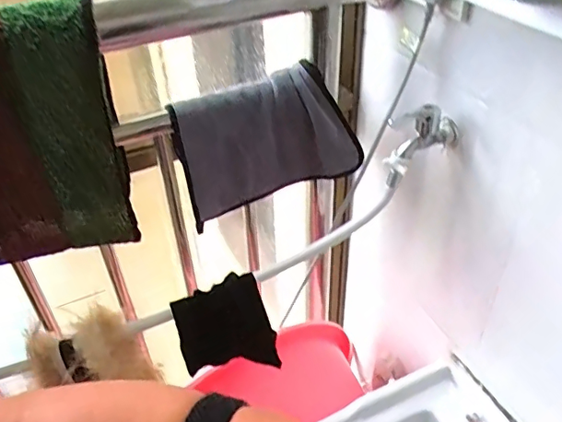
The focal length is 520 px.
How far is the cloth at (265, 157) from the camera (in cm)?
73.3
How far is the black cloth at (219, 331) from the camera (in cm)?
71.5
